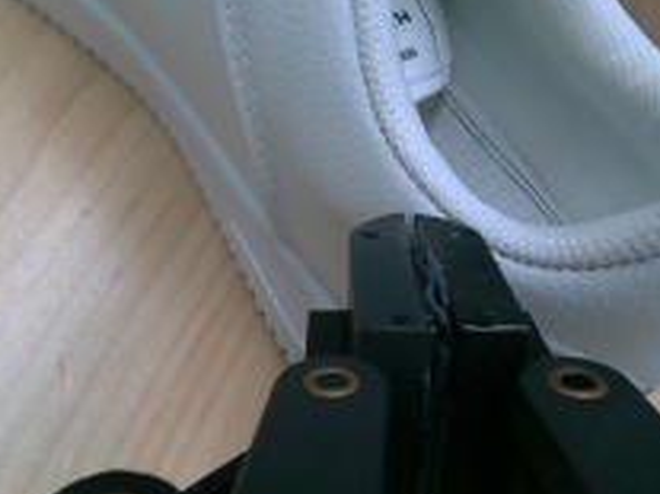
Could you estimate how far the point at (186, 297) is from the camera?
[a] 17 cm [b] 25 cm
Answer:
[a]
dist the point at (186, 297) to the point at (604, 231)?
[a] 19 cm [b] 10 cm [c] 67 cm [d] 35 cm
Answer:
[b]
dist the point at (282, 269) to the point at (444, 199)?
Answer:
5 cm.
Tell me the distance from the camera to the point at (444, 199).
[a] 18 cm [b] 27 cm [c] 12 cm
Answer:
[c]
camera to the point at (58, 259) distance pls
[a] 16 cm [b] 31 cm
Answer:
[a]
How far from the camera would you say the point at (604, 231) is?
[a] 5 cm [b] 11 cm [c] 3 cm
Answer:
[b]
